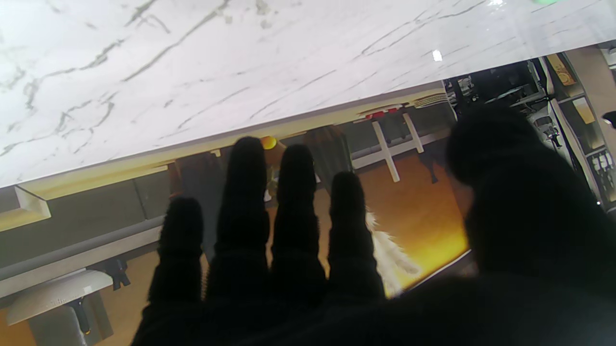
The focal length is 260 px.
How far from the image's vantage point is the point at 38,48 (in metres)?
0.129

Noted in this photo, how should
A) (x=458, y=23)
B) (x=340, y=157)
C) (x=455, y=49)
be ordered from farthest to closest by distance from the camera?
(x=340, y=157) → (x=455, y=49) → (x=458, y=23)

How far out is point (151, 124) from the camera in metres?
0.256

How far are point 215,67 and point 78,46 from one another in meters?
0.082

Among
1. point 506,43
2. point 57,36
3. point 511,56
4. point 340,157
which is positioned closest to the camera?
point 57,36

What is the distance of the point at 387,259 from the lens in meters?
0.696

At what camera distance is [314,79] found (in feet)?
0.904

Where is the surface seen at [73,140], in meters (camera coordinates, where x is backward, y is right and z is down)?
(-0.235, -0.204, -0.030)

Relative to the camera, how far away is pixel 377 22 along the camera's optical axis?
8.18 inches

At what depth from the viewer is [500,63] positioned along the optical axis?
0.466 meters

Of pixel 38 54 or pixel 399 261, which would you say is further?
pixel 399 261

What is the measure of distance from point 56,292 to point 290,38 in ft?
1.906

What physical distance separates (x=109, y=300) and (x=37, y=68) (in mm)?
496

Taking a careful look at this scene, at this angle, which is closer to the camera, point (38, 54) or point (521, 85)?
point (38, 54)

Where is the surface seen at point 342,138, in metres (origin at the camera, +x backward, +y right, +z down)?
(-0.710, 0.119, -0.096)

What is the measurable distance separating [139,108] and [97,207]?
39.1 centimetres

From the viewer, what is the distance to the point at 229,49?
18.2cm

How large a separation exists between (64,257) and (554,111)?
5.411ft

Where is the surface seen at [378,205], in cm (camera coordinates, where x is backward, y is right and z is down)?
(-71.9, 21.8, 8.9)

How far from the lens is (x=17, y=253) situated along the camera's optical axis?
0.439 m

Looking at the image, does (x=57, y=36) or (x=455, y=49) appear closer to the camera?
(x=57, y=36)

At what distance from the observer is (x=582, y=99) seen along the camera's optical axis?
104.0 cm

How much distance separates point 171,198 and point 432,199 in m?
0.711
